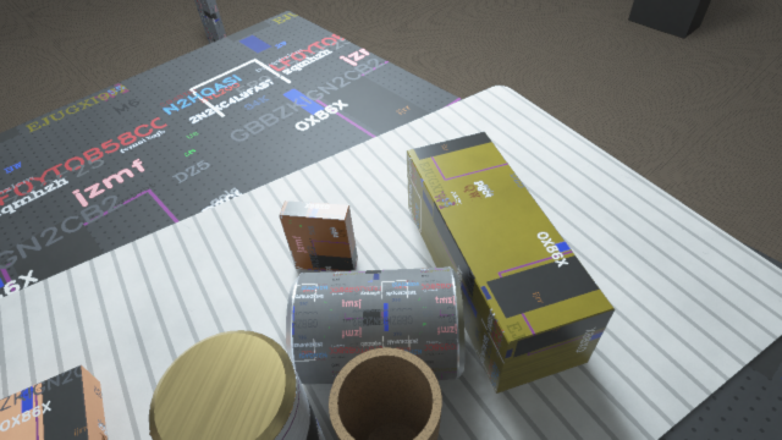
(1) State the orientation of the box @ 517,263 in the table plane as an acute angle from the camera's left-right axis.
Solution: 73°.
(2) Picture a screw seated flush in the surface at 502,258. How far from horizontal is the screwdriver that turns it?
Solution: 90°.
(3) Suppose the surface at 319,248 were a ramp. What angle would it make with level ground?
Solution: 90°.
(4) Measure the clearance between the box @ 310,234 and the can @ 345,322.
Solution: 33mm.
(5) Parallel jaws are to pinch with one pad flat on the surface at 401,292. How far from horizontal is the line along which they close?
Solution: 89°.
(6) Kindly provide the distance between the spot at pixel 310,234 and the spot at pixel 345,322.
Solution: 100mm.
